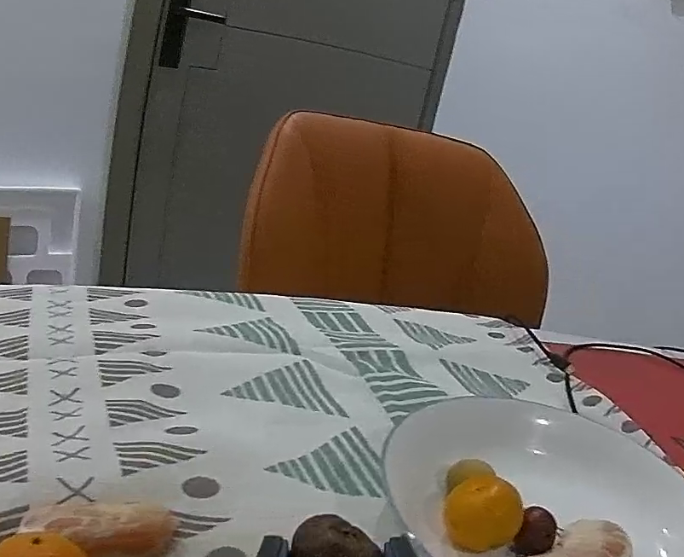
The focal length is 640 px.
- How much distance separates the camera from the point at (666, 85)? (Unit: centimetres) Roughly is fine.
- Roughly 104 centimetres from the viewpoint.
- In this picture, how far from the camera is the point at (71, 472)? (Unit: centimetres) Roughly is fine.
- It's roughly 27 centimetres from the lens.
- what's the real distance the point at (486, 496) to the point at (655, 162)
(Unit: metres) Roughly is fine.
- Approximately 1.00 metres.
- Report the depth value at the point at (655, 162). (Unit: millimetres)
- That's 1067 millimetres.
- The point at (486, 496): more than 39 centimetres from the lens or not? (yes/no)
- No.
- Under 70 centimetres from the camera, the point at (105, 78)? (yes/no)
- No.
